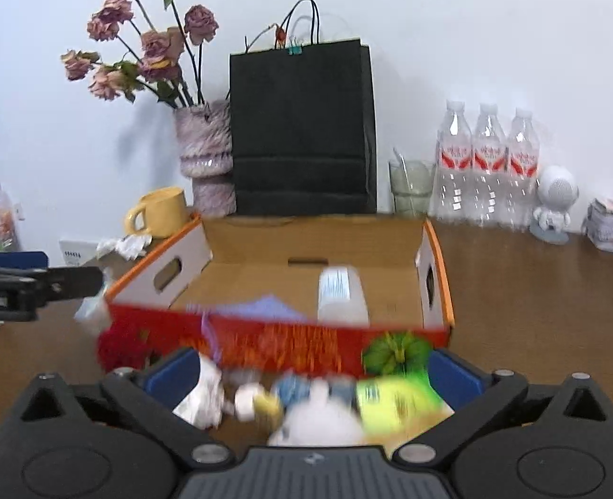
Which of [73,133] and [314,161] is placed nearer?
[314,161]

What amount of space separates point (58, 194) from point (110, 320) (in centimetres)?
107.1

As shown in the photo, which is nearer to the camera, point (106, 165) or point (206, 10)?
point (206, 10)

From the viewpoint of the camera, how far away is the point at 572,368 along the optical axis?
0.866ft

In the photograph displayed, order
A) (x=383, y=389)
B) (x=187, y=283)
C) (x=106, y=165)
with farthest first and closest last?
(x=106, y=165) → (x=187, y=283) → (x=383, y=389)

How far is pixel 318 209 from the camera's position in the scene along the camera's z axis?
0.622 m

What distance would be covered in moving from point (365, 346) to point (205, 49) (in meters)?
0.718

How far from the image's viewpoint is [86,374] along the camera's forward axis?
0.311 meters

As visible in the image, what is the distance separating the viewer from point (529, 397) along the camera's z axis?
72 mm

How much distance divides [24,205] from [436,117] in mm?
1653

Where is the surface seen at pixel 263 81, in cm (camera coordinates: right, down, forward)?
(-7.8, -29.7, 57.0)

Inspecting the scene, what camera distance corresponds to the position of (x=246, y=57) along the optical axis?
1.845 feet

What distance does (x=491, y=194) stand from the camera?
569 millimetres

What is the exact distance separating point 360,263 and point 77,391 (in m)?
0.438

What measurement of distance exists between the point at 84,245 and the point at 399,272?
115.6 cm

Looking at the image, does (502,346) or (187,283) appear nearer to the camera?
(502,346)

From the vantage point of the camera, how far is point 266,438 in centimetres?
24.4

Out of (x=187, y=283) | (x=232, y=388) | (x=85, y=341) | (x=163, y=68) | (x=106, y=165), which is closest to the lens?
(x=232, y=388)

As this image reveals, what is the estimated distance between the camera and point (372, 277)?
0.460 m

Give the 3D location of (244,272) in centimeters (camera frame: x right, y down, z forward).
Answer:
(-8.9, 3.2, 50.1)

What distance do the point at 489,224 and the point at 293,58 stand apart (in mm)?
464

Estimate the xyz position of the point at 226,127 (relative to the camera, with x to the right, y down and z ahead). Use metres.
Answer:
(-0.159, -0.243, 0.658)

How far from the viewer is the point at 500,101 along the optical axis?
53.0cm
